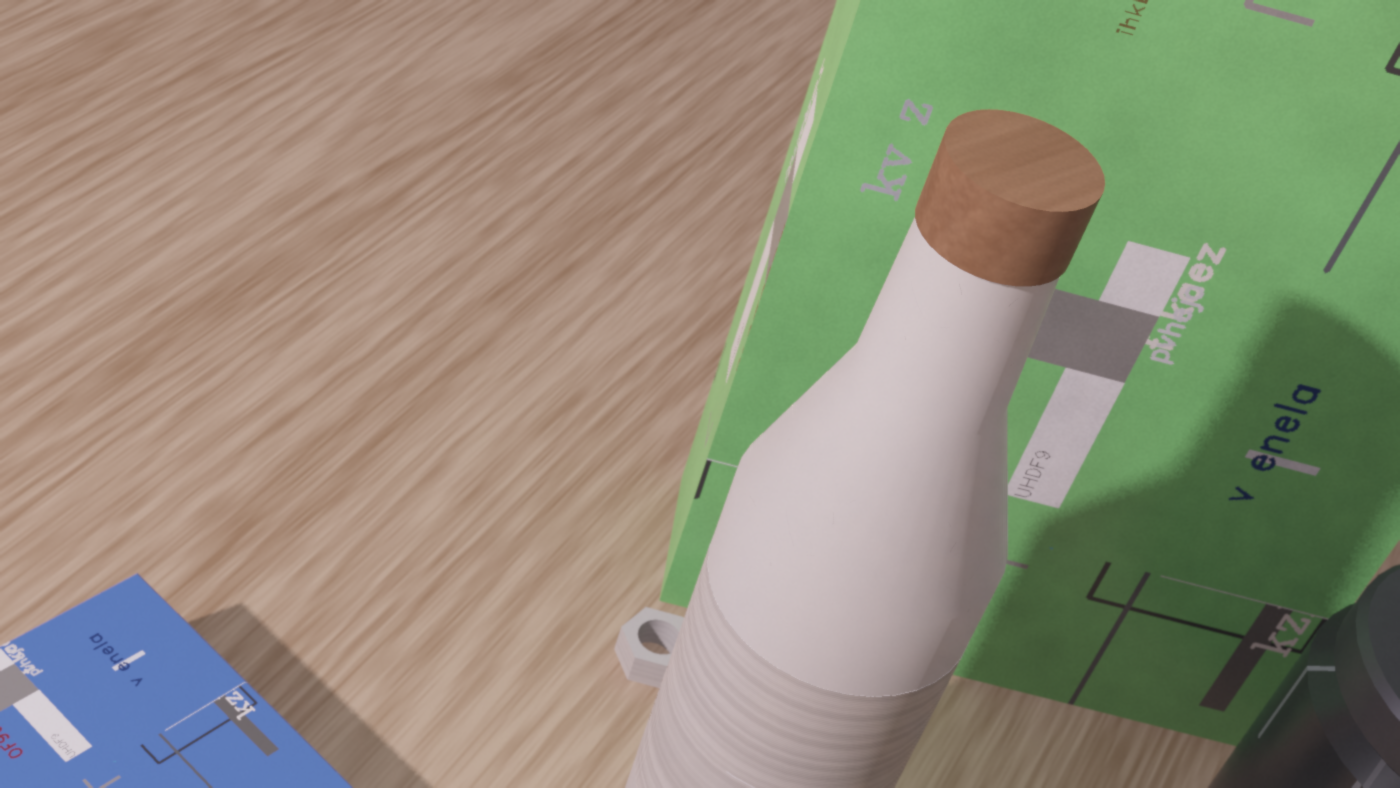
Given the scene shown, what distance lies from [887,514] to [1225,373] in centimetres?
14.6

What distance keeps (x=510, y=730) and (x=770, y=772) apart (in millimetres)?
117

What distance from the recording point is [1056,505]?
50.2cm

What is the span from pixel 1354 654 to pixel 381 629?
25.4cm

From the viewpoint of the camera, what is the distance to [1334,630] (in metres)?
0.445

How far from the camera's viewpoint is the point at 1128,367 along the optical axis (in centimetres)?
46.8

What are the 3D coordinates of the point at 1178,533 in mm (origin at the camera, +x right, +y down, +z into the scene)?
(130, 38, 503)

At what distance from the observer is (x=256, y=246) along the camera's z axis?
61.9cm

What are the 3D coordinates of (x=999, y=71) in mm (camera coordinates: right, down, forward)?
(68, -73, 418)

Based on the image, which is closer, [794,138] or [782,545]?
[782,545]

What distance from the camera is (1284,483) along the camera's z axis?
487 mm

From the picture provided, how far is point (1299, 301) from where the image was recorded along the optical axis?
0.449 meters

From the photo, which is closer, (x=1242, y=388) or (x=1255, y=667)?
(x=1242, y=388)

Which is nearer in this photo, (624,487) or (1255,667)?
(1255,667)

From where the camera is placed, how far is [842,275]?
460mm

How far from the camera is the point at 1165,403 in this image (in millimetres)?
474

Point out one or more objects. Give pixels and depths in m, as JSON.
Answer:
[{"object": "bottle", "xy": [878, 493], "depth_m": 0.358}]

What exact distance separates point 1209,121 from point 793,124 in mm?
344
